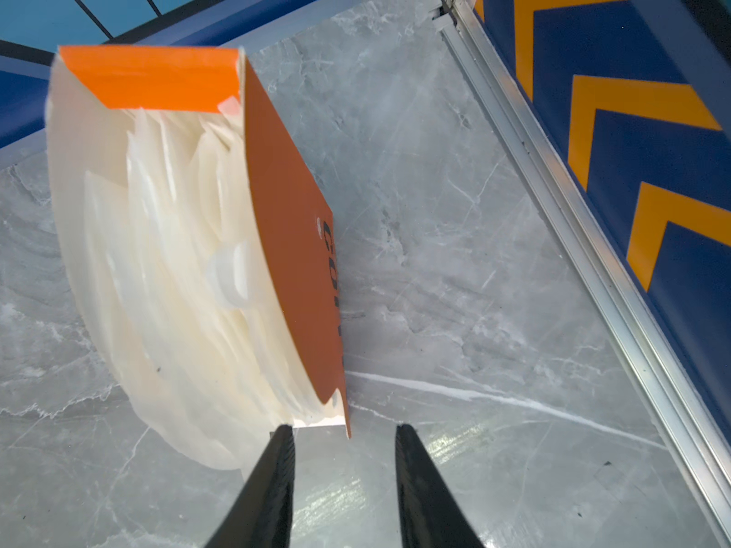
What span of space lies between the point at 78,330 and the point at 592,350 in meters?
0.326

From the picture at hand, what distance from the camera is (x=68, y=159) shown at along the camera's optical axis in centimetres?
7.9

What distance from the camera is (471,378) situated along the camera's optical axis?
0.628 feet

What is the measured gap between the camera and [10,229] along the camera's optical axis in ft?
0.668

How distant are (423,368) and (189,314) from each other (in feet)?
0.460

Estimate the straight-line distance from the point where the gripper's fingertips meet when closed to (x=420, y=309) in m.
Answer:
0.112

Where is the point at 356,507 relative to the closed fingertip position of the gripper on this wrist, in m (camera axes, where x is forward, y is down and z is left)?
(0.086, 0.079, 0.000)

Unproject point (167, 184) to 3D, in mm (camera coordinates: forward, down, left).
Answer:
(85, -24, 57)

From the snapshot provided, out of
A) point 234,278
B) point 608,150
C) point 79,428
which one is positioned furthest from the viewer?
point 608,150

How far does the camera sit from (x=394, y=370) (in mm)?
192

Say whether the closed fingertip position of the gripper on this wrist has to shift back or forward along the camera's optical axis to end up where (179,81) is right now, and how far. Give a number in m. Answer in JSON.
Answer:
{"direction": "back", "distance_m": 0.017}

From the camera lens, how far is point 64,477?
7.22 inches

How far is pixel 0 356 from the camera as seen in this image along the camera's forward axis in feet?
0.631

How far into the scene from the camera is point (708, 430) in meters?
0.225

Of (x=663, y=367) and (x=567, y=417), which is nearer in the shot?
(x=567, y=417)

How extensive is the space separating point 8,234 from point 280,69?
222 millimetres

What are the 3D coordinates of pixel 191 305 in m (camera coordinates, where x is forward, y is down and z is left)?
(0.092, 0.009, 0.053)

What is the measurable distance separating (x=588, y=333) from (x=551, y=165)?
0.440 feet

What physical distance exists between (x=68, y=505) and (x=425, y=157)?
11.96 inches

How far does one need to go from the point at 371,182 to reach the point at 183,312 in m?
0.147

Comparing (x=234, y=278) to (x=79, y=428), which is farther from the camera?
(x=79, y=428)

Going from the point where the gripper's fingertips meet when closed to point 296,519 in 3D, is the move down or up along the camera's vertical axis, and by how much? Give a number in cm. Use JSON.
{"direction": "down", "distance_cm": 8.6}

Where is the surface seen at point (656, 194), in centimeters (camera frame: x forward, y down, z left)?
(20.5, -4.8, -18.5)

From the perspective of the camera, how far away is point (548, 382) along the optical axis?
191 millimetres

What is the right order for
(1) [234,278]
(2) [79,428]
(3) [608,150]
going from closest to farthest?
1. (1) [234,278]
2. (2) [79,428]
3. (3) [608,150]

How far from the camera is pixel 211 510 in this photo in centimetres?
18.2
